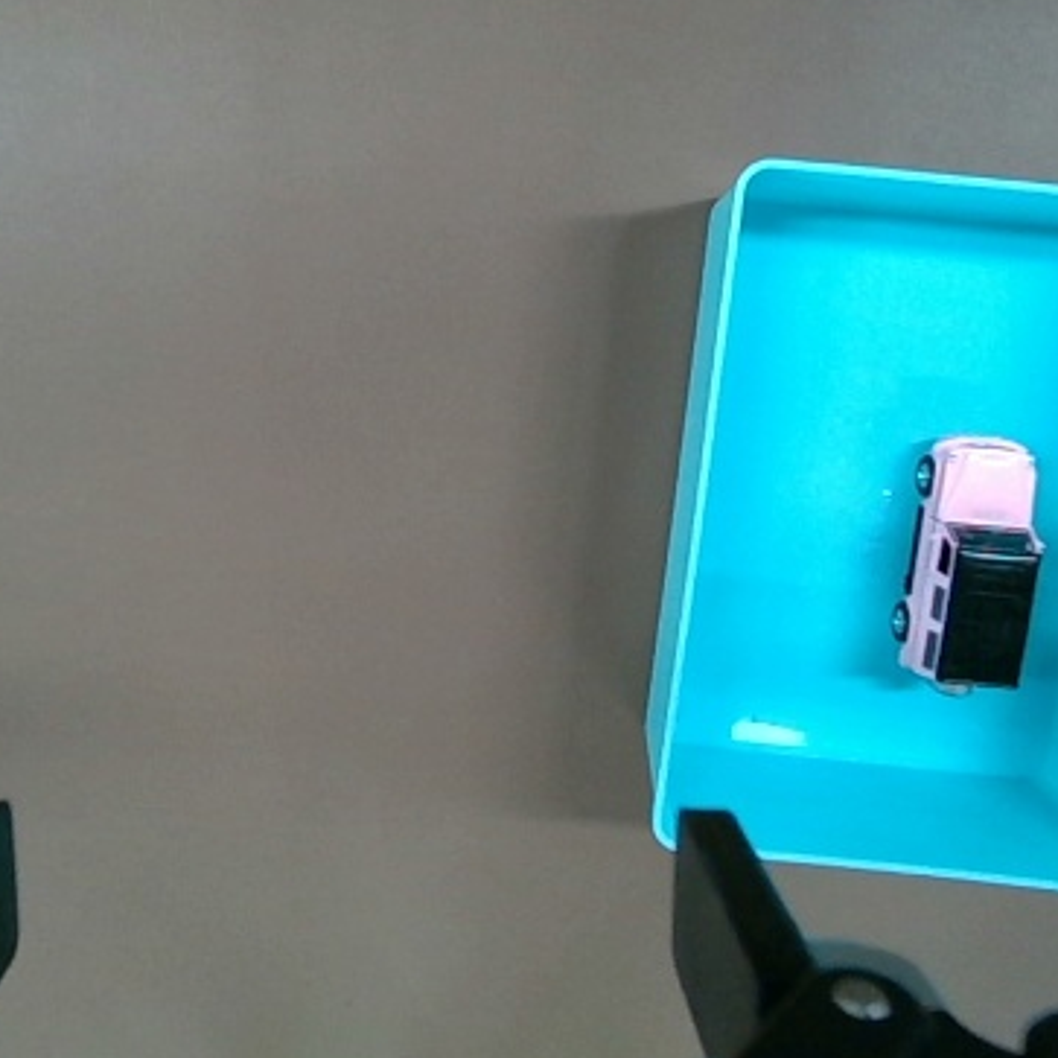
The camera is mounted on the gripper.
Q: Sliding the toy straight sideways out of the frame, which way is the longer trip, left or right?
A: left
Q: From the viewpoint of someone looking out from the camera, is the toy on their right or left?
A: right
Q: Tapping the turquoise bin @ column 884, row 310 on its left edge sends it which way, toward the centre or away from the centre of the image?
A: away from the centre
